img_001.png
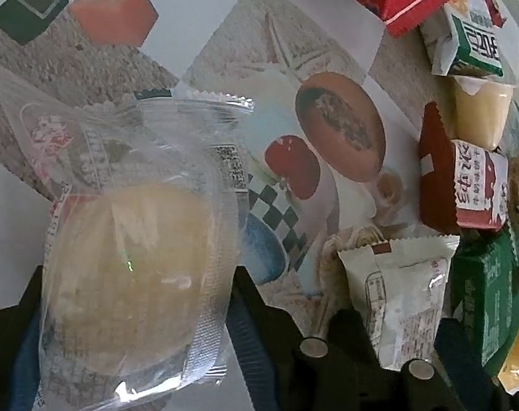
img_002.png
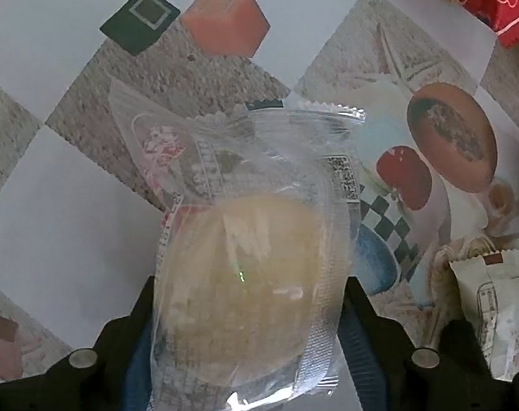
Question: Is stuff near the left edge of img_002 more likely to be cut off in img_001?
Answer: Yes.

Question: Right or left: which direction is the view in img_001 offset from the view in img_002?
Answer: Right.

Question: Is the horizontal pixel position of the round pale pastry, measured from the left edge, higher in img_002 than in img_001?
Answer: Yes.

